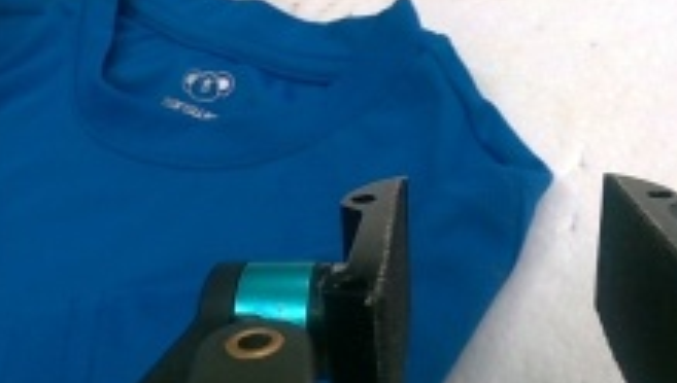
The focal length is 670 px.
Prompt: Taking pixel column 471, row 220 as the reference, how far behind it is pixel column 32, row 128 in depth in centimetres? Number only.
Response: 8.2

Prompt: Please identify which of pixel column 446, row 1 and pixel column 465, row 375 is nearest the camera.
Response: pixel column 465, row 375

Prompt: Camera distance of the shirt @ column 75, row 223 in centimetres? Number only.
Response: 20.3

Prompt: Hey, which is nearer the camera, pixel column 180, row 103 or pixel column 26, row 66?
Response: pixel column 180, row 103

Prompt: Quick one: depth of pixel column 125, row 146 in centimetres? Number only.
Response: 21.5

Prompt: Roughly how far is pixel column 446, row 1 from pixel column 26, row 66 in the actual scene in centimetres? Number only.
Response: 15.2

